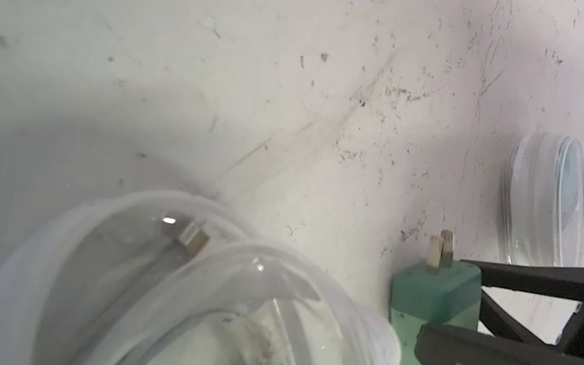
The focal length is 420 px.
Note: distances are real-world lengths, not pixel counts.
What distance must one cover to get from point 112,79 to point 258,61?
4.1cm

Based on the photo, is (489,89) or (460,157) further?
(489,89)

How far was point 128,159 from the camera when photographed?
0.106 m

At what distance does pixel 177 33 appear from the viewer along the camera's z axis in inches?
4.37

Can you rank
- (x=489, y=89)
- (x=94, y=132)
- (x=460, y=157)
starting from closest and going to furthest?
(x=94, y=132), (x=460, y=157), (x=489, y=89)

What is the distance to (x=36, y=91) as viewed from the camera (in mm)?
94

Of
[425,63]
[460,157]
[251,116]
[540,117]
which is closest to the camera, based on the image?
[251,116]

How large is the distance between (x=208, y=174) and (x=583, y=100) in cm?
45.2

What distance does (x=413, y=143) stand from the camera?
0.187 metres

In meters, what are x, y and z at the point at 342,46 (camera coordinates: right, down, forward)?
(0.019, -0.046, 0.151)

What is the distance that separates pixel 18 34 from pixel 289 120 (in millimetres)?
68

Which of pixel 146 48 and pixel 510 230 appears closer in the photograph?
pixel 146 48

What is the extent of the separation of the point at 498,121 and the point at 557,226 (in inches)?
2.85

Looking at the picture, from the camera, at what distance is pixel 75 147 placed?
99 millimetres

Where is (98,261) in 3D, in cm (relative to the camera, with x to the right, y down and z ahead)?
(-4.1, 1.6, 10.3)

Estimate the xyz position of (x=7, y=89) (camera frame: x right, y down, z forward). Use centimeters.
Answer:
(-5.2, -1.6, 9.1)

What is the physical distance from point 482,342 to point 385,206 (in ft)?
0.202

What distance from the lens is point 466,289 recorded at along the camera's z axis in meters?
0.169

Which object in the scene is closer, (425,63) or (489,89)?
(425,63)

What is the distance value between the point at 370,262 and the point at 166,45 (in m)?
0.106

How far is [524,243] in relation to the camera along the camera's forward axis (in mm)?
253

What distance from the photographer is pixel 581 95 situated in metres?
0.403

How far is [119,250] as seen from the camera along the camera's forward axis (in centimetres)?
10.6
